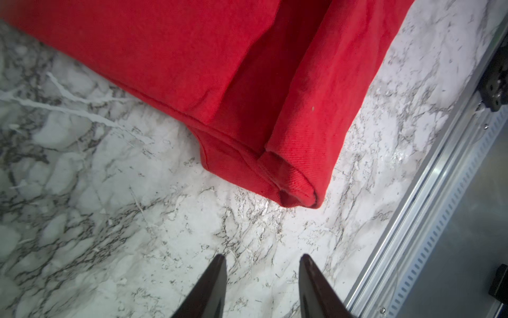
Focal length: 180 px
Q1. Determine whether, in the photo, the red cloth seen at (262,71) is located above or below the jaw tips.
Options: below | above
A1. above

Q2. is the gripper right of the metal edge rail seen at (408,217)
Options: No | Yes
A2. No

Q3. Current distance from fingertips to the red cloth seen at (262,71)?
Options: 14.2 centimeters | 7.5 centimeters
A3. 14.2 centimeters

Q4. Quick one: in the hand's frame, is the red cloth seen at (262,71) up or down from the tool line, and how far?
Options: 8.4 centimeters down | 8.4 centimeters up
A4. 8.4 centimeters up

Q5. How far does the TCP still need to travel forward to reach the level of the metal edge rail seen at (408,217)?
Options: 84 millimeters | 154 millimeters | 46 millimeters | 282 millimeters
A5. 154 millimeters

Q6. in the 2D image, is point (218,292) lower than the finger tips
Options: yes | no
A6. yes

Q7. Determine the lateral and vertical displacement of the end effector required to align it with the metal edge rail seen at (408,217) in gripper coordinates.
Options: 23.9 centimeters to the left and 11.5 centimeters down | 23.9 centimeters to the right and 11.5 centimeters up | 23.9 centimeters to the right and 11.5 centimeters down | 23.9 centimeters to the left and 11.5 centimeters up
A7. 23.9 centimeters to the right and 11.5 centimeters down

